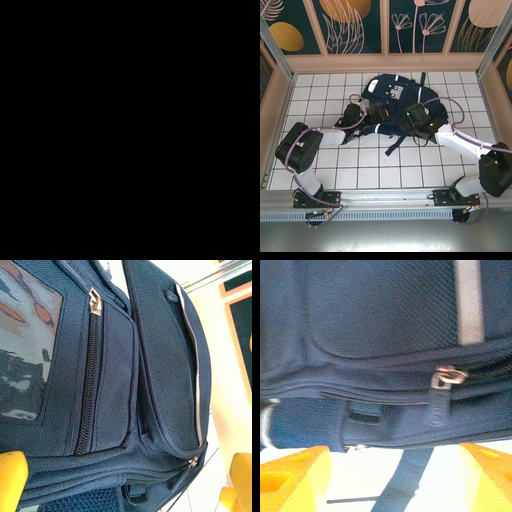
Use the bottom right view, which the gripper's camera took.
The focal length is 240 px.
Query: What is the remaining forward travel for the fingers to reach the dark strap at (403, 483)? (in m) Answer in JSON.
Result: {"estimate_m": 0.068}
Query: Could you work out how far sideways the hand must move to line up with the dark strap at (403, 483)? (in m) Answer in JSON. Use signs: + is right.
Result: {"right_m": 0.011}
